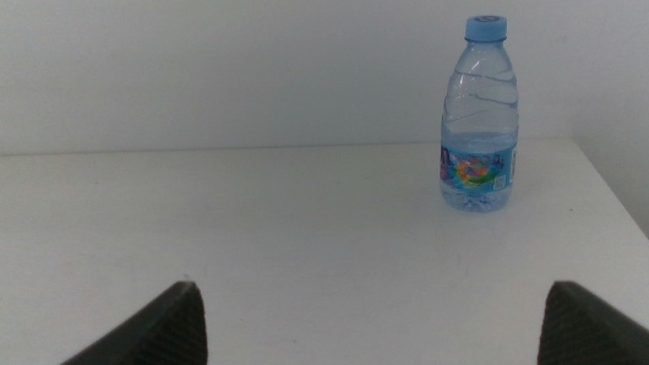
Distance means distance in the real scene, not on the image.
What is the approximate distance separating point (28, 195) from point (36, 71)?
0.516ft

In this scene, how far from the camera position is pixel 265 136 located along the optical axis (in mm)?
664

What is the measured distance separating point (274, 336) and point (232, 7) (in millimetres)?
366

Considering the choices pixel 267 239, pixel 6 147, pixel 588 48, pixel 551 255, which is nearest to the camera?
pixel 551 255

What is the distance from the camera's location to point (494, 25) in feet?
1.39

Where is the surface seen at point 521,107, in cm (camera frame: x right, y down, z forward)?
(22.0, -8.4, 61.2)

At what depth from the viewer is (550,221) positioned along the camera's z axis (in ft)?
1.57

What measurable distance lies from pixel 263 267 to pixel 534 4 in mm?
379

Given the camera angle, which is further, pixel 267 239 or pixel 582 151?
pixel 582 151

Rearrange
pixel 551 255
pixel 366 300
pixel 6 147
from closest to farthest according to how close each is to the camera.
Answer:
pixel 366 300 → pixel 551 255 → pixel 6 147

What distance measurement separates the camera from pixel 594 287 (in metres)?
0.39

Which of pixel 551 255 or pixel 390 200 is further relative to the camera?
pixel 390 200

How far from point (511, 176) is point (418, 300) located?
0.16 meters

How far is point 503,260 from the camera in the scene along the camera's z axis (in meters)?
0.43

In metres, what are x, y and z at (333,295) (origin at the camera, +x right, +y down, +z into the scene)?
(0.007, 0.083, 0.409)

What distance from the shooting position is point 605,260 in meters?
0.42

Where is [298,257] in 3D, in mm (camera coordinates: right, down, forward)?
(-22, 62, 456)

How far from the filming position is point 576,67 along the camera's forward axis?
58.4 cm

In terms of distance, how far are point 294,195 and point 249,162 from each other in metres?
0.10

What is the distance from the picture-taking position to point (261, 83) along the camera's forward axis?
63.1cm

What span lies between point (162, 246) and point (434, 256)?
23.1 cm

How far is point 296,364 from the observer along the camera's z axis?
0.35m
